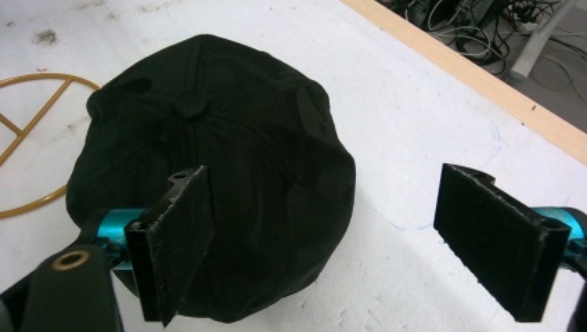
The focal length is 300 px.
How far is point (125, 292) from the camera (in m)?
0.207
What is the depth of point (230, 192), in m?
0.139
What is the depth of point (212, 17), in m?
0.379
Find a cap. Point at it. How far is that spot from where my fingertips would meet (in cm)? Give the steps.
Where the fingertips would meet: at (317, 183), depth ≈ 11.2 cm
Cap: at (211, 107), depth ≈ 15.2 cm
Forward = object depth − fingertip depth = 15.2 − 11.2 = 4.0 cm
Right of the fingertips ≈ -5.0 cm
Down from the fingertips ≈ -3.6 cm
Total distance = √(forward² + right² + down²) = √(4.0² + (-5.0)² + (-3.6)²) = 7.3 cm
